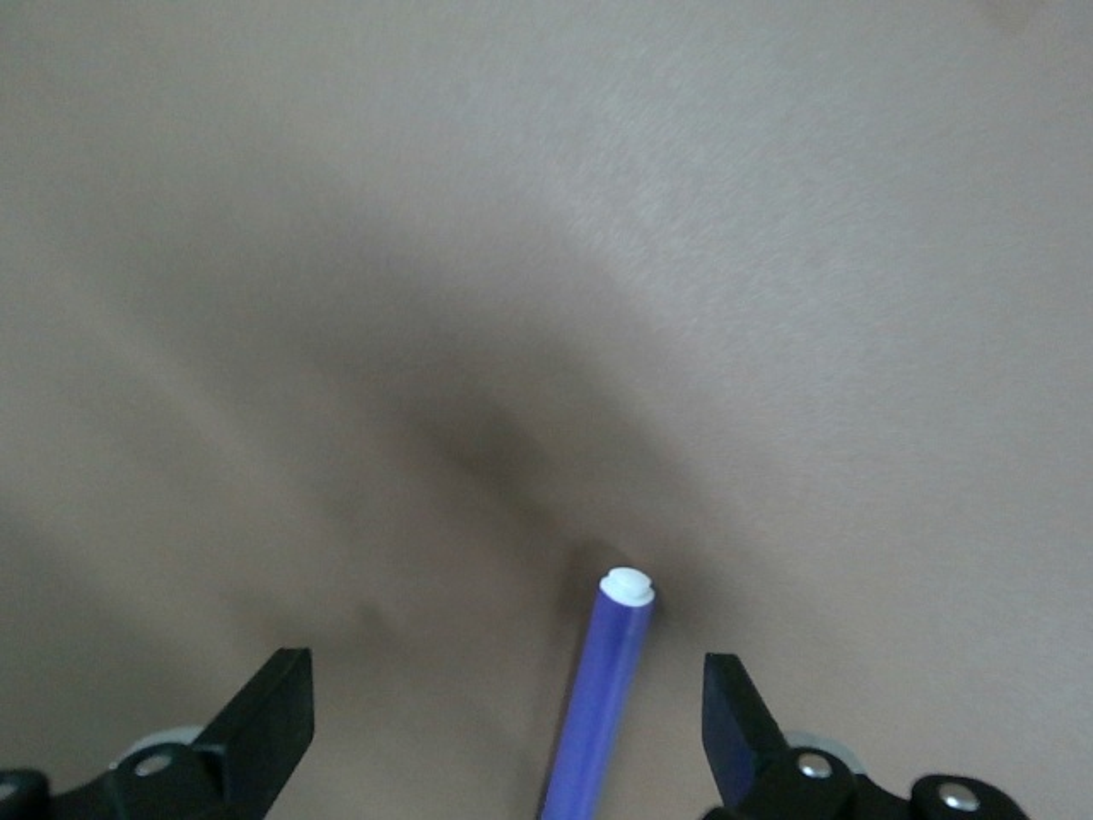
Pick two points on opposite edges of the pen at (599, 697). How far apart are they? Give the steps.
Real span ≈ 1.5 cm
Opposite edges: (571, 689), (623, 704)
Apparent span = √((623 − 571)² + (704 − 689)²) = 54 px
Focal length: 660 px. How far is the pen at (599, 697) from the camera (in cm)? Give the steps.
Depth = focal length × real span / apparent span = 660 × 1.5 / 54 = 18.3 cm
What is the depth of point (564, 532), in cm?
18.5
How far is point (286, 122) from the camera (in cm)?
16.7
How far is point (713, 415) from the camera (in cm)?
17.7
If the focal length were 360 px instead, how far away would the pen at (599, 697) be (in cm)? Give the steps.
Depth = focal length × real span / apparent span = 360 × 1.5 / 54 = 10.0 cm
